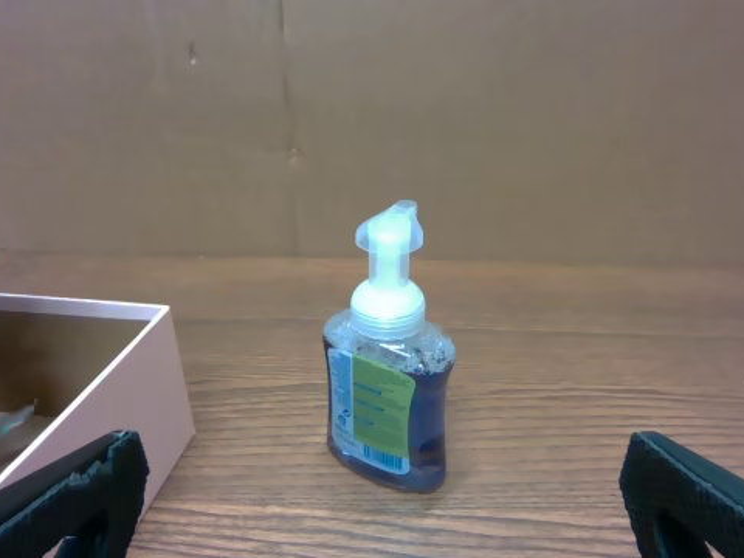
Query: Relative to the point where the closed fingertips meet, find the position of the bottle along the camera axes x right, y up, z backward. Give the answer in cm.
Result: (0.7, -0.6, -18.1)
